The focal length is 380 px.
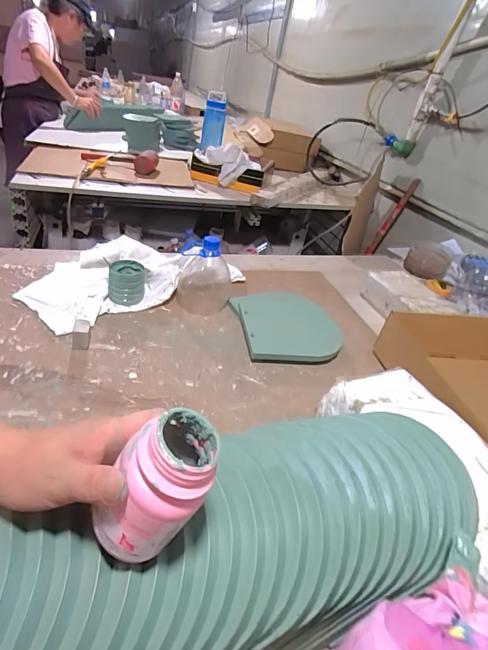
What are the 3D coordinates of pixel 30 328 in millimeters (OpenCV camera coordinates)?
(-348, 3, 586)

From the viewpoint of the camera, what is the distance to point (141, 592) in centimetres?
26.2

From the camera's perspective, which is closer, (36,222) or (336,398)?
(336,398)

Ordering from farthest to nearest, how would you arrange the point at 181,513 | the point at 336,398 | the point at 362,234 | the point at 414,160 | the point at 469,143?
1. the point at 362,234
2. the point at 414,160
3. the point at 469,143
4. the point at 336,398
5. the point at 181,513

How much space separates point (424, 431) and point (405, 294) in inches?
18.09

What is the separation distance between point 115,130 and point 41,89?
1.503 feet

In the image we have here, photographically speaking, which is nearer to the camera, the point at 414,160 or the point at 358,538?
the point at 358,538

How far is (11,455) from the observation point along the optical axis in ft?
0.809

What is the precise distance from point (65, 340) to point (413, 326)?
0.578 m

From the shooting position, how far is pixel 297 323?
67.3 cm

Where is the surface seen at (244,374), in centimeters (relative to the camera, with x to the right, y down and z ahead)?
(-0.5, 7.2, 61.1)

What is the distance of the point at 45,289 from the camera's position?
660 millimetres

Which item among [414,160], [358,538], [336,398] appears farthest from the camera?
[414,160]

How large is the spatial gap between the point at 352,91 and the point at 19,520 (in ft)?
6.526

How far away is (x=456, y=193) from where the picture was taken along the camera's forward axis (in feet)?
4.093

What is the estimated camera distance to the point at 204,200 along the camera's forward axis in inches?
55.35

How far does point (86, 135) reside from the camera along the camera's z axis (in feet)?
6.494

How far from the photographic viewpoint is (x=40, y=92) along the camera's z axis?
185.9 cm

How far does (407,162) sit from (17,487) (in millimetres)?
1461

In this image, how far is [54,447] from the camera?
0.246 meters

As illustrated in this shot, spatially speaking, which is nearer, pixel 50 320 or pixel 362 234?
pixel 50 320

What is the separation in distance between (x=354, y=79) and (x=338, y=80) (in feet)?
0.528

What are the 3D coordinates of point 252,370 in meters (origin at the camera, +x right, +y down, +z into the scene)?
(0.008, 0.067, 0.622)
